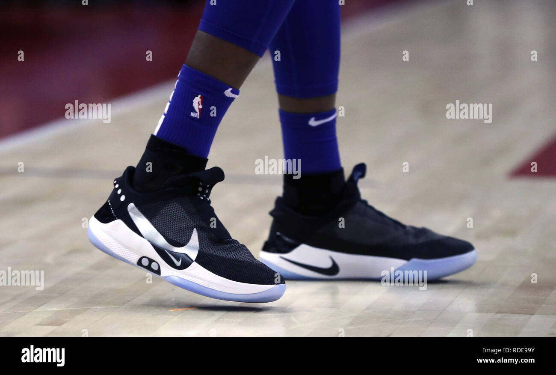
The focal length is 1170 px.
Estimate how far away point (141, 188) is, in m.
1.740
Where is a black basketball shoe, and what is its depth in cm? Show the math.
Location: (357, 242)
Endpoints: (269, 235), (476, 252)
Size in the image = √((476 − 269)² + (252 − 235)²) = 208 px
Real size ≈ 34.3 cm
Depth = focal length × real size ÷ size in the image = 1170 × 34.3 ÷ 208 = 192.9 cm
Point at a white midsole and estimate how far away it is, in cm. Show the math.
Location: (144, 248)
Endpoints: (89, 227), (264, 291)
Size in the image = √((264 − 89)² + (291 − 227)²) = 186 px
Real size ≈ 27.3 cm
Depth = focal length × real size ÷ size in the image = 1170 × 27.3 ÷ 186 = 171.7 cm
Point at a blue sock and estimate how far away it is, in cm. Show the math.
Location: (195, 111)
Endpoints: (179, 145), (209, 76)
Size in the image = √((209 − 179)² + (145 − 76)²) = 75 px
Real size ≈ 11.0 cm
Depth = focal length × real size ÷ size in the image = 1170 × 11.0 ÷ 75 = 171.6 cm
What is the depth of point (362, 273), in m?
1.934
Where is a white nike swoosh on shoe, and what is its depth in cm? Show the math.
Location: (159, 237)
Endpoints: (127, 211), (196, 255)
Size in the image = √((196 − 127)² + (255 − 211)²) = 82 px
Real size ≈ 12.0 cm
Depth = focal length × real size ÷ size in the image = 1170 × 12.0 ÷ 82 = 171.2 cm
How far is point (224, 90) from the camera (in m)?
1.691
